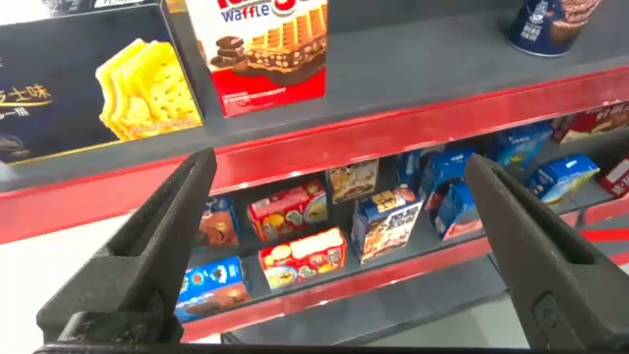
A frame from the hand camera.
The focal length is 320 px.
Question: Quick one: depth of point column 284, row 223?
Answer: It's roughly 62.1 cm from the lens.

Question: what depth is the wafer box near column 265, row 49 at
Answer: Its depth is about 25.0 cm.

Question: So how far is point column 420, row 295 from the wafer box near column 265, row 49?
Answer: Somewhere around 93.5 cm.

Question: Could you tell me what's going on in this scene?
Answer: A dark two-jawed gripper is in front of store-style shelves with red front edges. The shelves hold colorful snack packages, with larger ones on the upper shelf and many small red and blue boxes on the lower one.

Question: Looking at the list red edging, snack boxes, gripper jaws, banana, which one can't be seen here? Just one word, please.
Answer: Banana

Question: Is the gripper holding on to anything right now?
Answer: No, its jaws are open with nothing held between them.

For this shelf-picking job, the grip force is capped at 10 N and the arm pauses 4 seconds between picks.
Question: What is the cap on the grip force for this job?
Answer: 10 N

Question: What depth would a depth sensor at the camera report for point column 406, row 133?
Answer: Around 31.1 cm.

